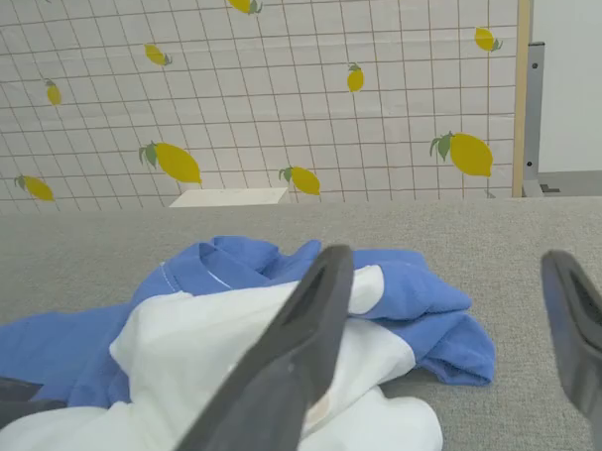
Does the photo show a lemon-patterned tiled wall? Return JSON.
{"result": true}
